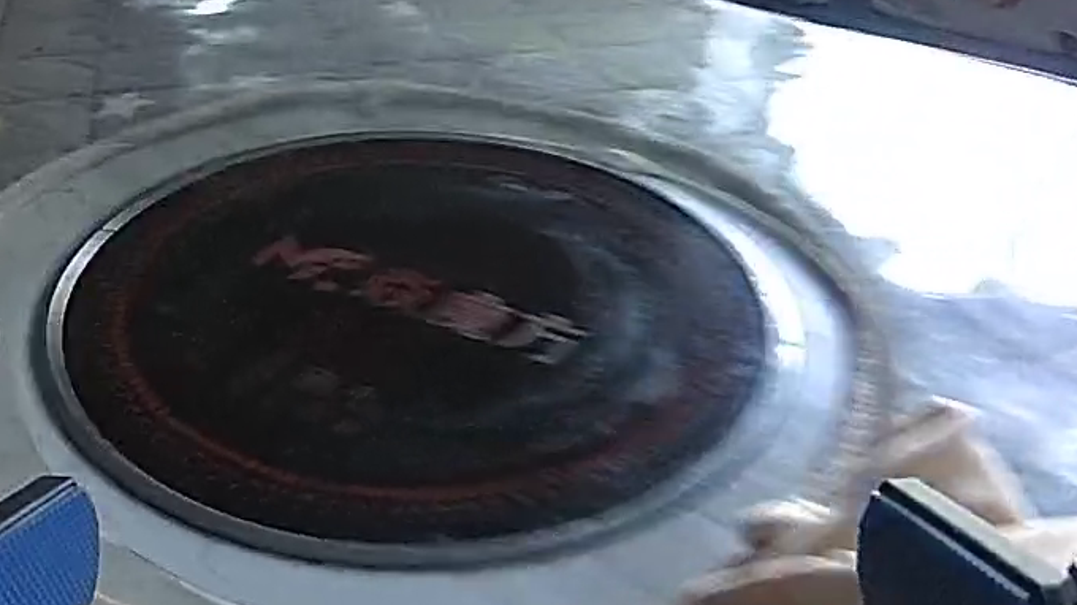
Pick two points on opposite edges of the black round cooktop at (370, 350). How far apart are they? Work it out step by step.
Real size ≈ 21.2 cm
Opposite edges: (59, 350), (768, 350)
Apparent size = 768 - 59 = 709 px
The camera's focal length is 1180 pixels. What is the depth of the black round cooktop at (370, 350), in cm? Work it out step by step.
Distance = focal length · real size / apparent size = 1180 · 21.2 / 709 = 35.3 cm
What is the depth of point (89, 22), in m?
0.575
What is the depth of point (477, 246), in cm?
39.7
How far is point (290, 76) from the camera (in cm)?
52.0
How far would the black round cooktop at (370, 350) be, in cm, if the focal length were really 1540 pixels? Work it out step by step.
Distance = focal length · real size / apparent size = 1540 · 21.2 / 709 = 46.0 cm
